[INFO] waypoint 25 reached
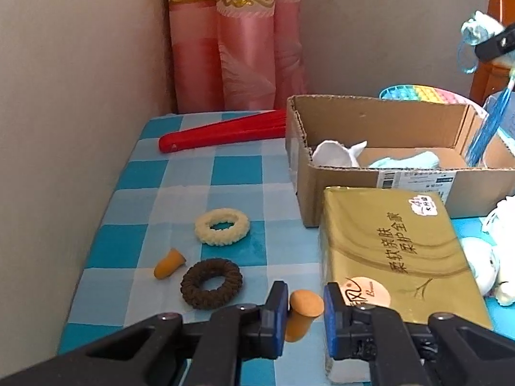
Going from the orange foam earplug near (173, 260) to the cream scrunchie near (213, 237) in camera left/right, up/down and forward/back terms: 3 centimeters right, 2 centimeters up and 3 centimeters forward.
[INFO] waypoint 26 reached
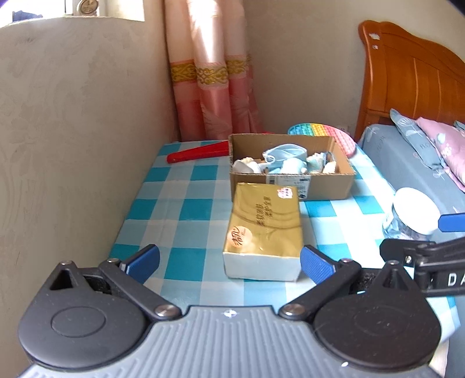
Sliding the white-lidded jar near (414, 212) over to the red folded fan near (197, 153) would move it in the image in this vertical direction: up.
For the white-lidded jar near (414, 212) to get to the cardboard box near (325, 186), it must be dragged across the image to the left.
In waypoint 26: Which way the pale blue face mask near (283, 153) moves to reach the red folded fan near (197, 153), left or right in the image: left.
